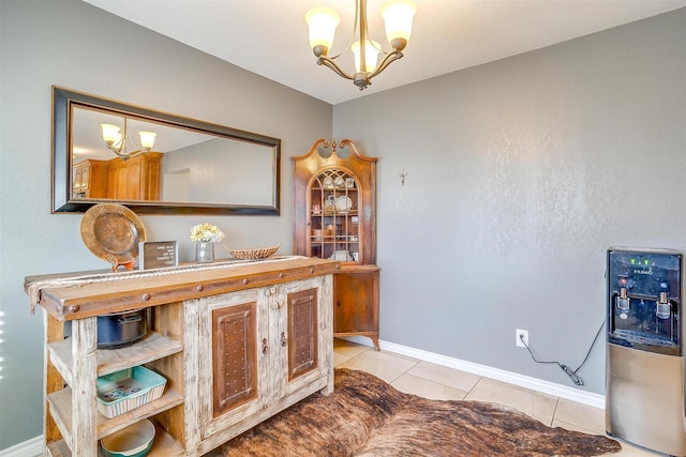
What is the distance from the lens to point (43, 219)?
1803mm

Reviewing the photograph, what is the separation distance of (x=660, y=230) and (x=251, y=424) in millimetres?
2789

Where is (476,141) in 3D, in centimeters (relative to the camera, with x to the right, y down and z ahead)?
(112, -73, 274)

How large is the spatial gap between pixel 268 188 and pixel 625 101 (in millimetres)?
2733

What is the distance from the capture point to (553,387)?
7.96 ft

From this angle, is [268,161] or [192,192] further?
[268,161]

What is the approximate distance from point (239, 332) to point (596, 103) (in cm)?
278

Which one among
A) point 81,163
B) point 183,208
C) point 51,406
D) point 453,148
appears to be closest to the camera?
point 51,406

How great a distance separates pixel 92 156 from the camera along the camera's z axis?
1938 mm

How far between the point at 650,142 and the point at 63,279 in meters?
3.48

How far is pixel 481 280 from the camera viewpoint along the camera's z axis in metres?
2.73

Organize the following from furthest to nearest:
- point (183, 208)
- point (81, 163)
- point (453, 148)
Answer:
point (453, 148), point (183, 208), point (81, 163)

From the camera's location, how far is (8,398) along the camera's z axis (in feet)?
5.66

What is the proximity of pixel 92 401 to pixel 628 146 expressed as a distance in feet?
10.7

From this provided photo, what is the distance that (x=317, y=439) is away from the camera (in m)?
1.93

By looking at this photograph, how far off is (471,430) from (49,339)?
7.81ft

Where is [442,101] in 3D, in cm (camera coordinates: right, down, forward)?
(88, -114, 291)

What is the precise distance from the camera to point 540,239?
8.11 ft

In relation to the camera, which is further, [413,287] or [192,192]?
[413,287]

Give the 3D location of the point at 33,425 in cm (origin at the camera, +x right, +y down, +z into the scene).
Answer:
(-171, 109, 180)

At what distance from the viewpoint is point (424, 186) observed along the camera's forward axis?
3.01 meters

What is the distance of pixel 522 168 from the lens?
253cm

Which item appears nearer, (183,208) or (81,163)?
(81,163)
